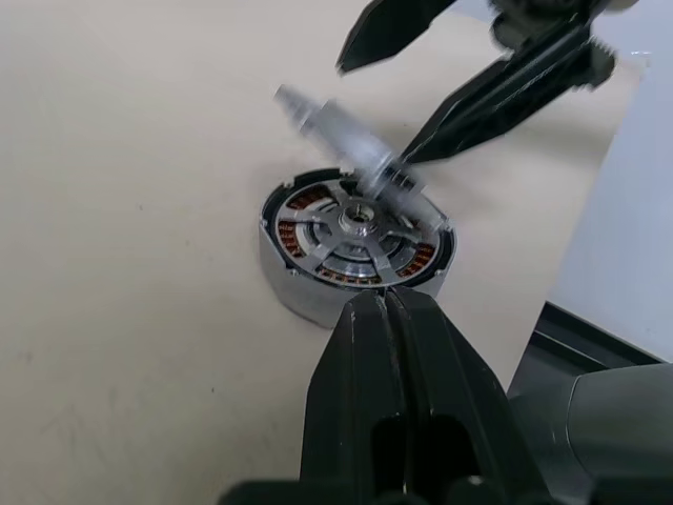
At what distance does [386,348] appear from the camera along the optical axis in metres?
0.071

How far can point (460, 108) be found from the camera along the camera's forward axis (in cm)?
14.8

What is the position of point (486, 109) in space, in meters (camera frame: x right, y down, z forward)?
(0.053, -0.052, 0.148)

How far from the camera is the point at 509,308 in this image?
0.189 metres

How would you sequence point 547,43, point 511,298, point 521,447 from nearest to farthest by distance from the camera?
point 521,447 < point 547,43 < point 511,298

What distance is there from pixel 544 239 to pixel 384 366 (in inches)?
7.55

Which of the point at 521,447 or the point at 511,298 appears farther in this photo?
the point at 511,298

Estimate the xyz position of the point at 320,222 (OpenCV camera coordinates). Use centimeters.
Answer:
(-0.7, -1.3, 17.1)

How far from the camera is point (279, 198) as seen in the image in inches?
7.08

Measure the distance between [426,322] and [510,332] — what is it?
0.398 ft

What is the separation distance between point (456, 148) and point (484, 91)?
0.024 meters

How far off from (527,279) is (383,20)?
0.142 metres

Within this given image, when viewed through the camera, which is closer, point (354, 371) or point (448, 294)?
point (354, 371)

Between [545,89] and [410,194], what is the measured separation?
6.1 centimetres

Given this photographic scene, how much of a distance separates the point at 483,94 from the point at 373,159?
4.5 centimetres

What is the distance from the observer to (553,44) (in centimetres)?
14.1

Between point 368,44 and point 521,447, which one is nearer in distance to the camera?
point 521,447

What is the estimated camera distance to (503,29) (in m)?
0.177

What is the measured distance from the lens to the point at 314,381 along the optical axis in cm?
7.5

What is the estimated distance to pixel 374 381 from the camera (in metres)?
0.064

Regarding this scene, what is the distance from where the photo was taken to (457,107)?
0.484 feet

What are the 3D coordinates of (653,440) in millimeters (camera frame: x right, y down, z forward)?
(220, 129, 285)

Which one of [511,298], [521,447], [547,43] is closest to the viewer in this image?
[521,447]
